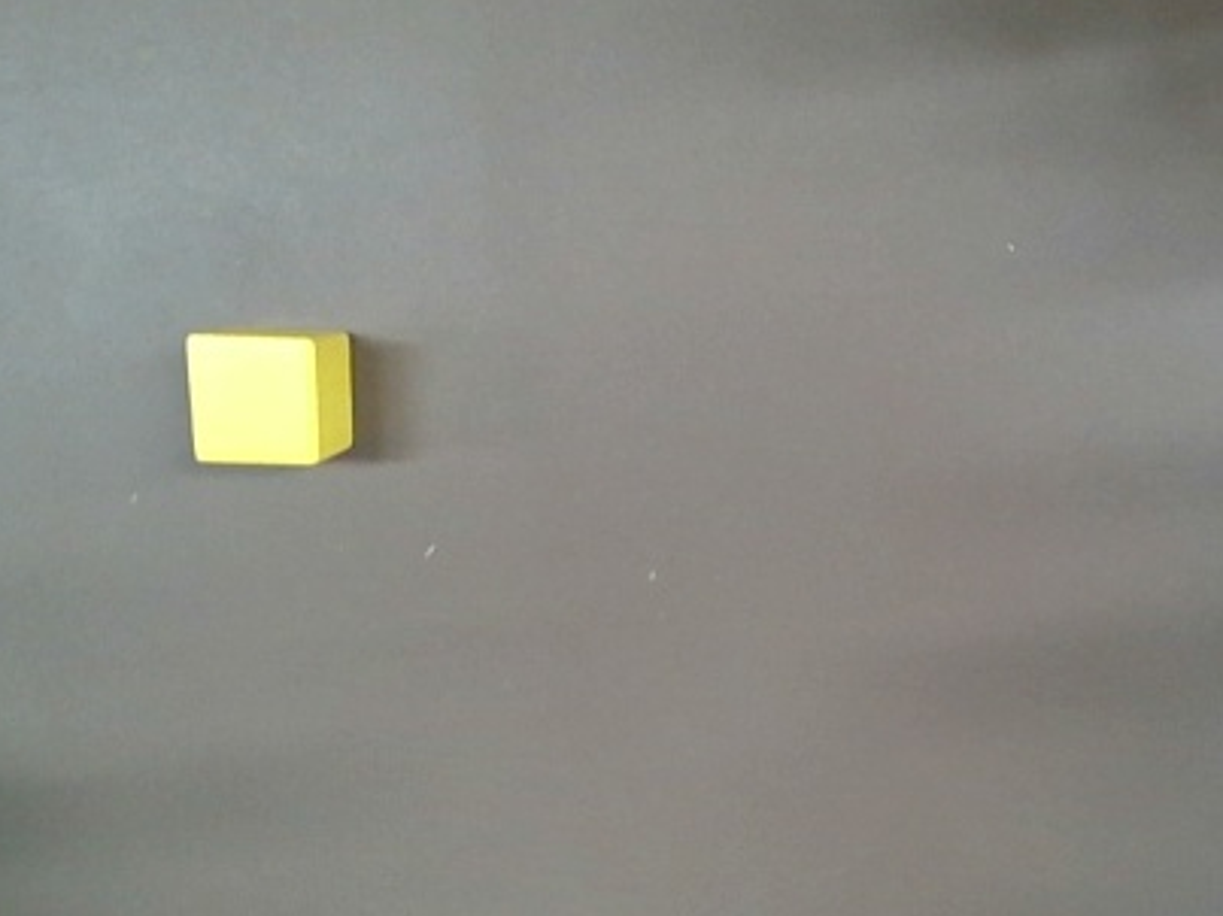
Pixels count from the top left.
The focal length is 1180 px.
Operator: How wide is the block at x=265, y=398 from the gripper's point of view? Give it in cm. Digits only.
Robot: 6.3
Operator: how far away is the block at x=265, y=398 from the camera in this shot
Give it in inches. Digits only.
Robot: 18.0
